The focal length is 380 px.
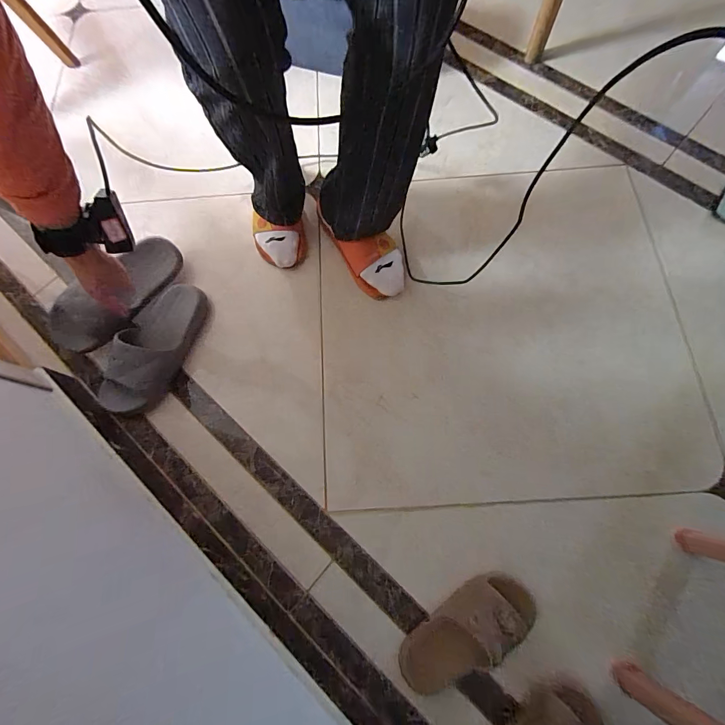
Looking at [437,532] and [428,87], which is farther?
[437,532]

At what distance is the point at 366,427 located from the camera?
0.67 m

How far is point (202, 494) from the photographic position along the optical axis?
0.66 meters

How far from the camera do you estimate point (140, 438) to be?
0.68 metres

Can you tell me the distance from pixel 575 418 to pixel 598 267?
1.044 ft

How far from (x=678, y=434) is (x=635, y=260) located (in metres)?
0.35

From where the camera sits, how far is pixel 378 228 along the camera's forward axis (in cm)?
69.1

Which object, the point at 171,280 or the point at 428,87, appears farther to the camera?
the point at 171,280

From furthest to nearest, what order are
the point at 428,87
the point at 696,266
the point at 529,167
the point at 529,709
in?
the point at 529,167
the point at 696,266
the point at 529,709
the point at 428,87

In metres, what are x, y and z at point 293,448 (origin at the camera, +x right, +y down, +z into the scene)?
(-0.122, 0.153, 0.667)

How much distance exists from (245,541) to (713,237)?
41.91 inches

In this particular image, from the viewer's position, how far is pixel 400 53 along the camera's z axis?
40.7cm

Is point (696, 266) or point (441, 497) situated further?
point (696, 266)

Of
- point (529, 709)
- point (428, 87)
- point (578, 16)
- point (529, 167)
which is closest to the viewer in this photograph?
point (428, 87)

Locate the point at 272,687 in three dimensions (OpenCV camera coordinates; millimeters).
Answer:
(-112, 405, 470)

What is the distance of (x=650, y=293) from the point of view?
738 mm

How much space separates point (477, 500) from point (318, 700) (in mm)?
350

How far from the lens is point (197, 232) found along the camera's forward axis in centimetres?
78.2

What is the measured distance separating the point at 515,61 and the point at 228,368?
1034 mm

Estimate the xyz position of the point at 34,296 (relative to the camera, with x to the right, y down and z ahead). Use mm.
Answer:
(-680, -136, 781)

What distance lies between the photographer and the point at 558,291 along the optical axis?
738 millimetres

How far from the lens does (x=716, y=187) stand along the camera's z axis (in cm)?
79.5

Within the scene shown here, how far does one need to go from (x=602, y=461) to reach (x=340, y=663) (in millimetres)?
529
